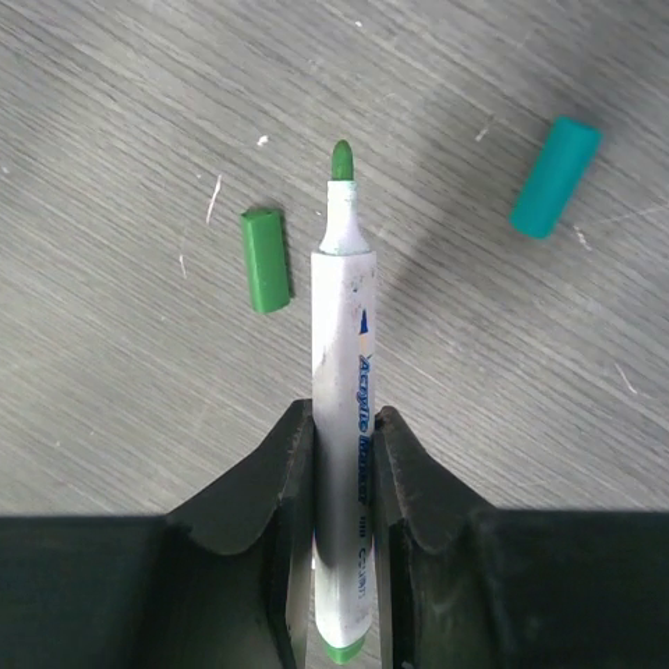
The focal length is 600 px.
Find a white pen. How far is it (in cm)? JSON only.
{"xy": [342, 261], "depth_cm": 11.2}
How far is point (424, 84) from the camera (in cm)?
16.0
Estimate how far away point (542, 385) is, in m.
0.192
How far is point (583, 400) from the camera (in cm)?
19.2
